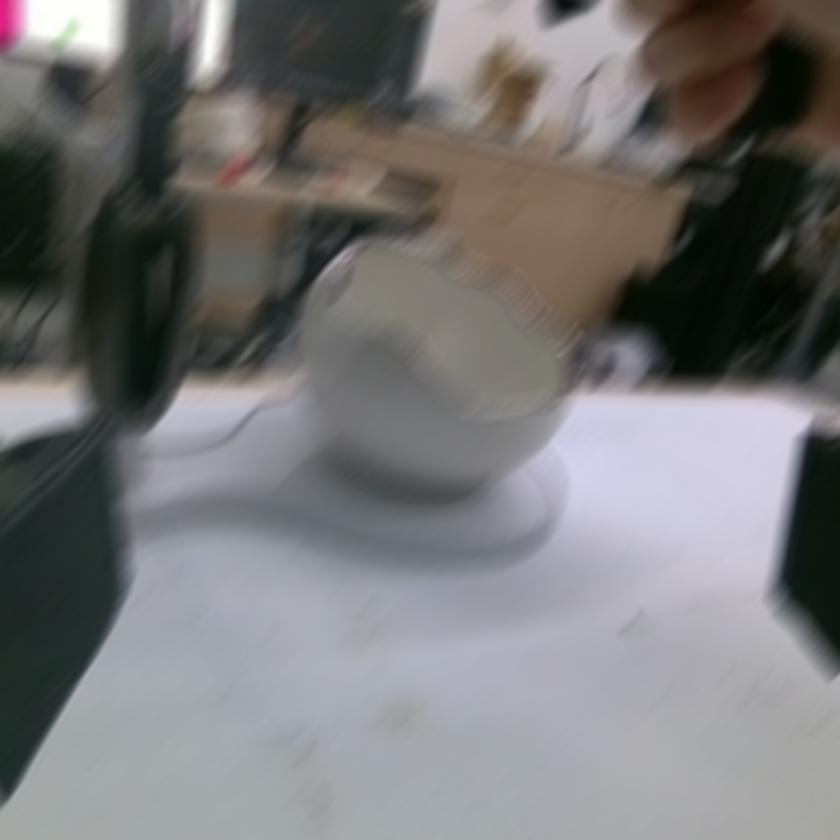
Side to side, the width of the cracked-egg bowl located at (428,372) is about 5.0in.
